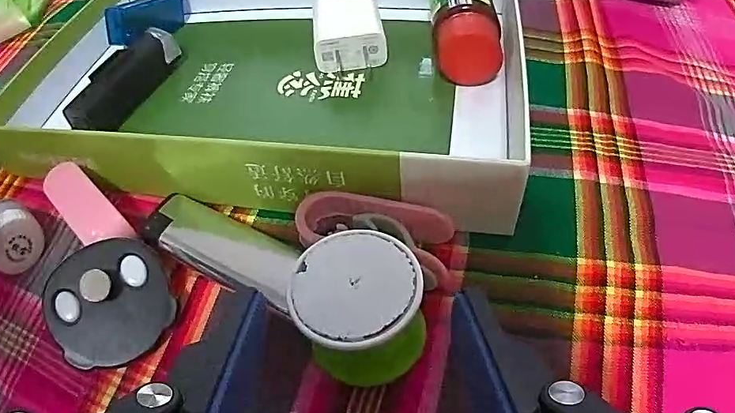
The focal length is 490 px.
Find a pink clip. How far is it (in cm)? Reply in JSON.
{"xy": [86, 214], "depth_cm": 15.4}
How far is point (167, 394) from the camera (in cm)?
7.5
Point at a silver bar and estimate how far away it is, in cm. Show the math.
Position in the image: (224, 245)
Endpoints: (215, 279), (240, 224)
Size in the image = √((240 − 215)² + (279 − 224)²) = 60 px
Physical size ≈ 2.0 cm
Distance = focal length × physical size / size in the image = 490 × 2.0 / 60 = 16.3 cm
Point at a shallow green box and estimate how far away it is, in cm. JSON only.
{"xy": [201, 163], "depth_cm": 15.8}
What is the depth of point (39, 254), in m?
0.169
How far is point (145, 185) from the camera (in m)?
0.177
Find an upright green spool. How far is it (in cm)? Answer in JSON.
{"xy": [363, 313], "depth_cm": 11.0}
